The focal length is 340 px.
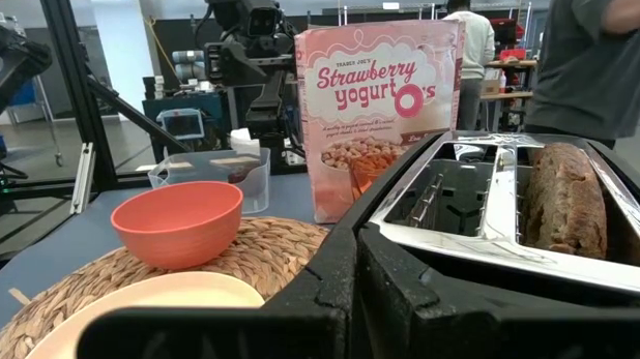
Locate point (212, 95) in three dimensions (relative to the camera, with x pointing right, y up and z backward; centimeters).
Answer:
(-83.8, 65.6, -260.2)

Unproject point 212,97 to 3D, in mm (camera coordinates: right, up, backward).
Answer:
(-839, 640, -2603)

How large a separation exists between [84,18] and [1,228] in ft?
9.970

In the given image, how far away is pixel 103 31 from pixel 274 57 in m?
5.177

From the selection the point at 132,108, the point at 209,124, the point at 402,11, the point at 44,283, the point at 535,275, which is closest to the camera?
the point at 535,275

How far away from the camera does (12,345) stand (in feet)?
0.962

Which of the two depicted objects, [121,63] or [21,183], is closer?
[21,183]

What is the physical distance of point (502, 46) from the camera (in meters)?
3.778

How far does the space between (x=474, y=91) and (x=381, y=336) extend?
9.121ft

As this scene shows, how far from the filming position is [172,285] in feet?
1.122

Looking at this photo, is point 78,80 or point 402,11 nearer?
point 78,80

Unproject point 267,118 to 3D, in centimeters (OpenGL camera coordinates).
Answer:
(-10.9, 12.7, -69.4)

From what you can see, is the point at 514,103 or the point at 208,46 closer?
the point at 208,46

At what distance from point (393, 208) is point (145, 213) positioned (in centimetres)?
38.8

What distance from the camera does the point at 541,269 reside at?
9.1 cm

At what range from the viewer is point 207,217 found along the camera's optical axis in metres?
0.460

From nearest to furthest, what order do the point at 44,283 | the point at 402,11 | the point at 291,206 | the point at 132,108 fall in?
the point at 44,283 → the point at 291,206 → the point at 132,108 → the point at 402,11

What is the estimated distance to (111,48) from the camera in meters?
4.514

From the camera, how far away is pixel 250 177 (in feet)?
1.778

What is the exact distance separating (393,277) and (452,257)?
0.128 feet

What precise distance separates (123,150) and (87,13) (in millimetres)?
2090

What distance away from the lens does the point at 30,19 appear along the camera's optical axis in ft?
11.045

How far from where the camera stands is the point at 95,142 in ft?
2.186
